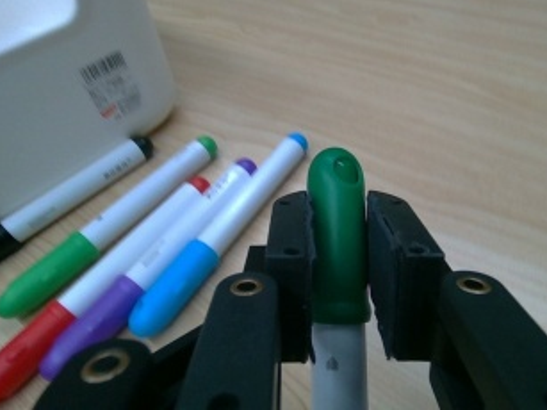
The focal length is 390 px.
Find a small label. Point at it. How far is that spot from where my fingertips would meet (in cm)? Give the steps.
Where the fingertips would meet: pixel (336, 225), depth ≈ 11.2 cm
Small label: pixel (111, 84), depth ≈ 21.3 cm
Ahead = object depth − fingertip depth = 21.3 − 11.2 = 10.1 cm
Right of the fingertips ≈ -11.6 cm
Down from the fingertips ≈ -7.0 cm
Straight-line distance = √(ahead² + right² + down²) = √(10.1² + (-11.6)² + (-7.0)²) = 16.9 cm
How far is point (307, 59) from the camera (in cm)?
30.6
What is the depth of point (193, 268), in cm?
17.6
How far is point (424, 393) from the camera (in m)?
0.148
